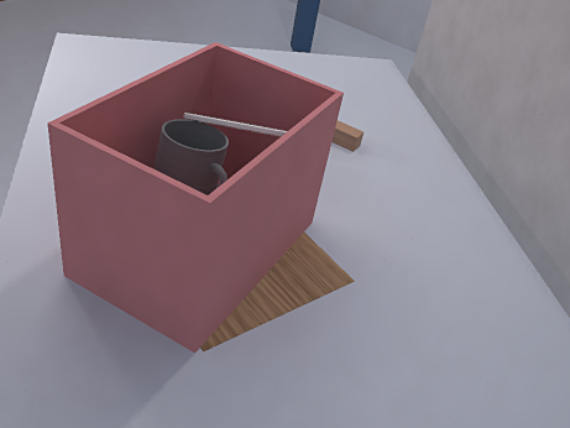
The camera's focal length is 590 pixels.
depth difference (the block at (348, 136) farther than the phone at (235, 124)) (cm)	33
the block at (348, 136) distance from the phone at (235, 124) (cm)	37
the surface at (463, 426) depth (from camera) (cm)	65
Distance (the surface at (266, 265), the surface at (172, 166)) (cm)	18
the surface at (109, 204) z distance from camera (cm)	61
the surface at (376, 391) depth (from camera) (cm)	67
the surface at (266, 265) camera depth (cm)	77
